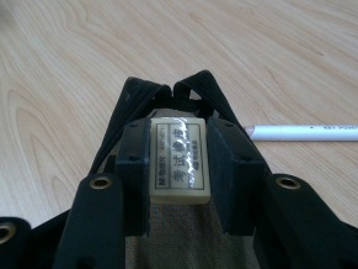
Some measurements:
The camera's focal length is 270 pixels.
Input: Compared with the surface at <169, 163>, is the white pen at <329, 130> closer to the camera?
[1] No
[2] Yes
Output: 1
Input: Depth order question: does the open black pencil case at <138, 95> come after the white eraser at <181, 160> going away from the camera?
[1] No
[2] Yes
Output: 2
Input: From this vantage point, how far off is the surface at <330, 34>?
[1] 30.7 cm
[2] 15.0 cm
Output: 1
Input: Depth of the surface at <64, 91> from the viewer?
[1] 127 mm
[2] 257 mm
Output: 2
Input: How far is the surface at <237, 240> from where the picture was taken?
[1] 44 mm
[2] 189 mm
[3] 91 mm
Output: 2
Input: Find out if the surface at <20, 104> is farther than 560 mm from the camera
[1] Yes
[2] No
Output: 2
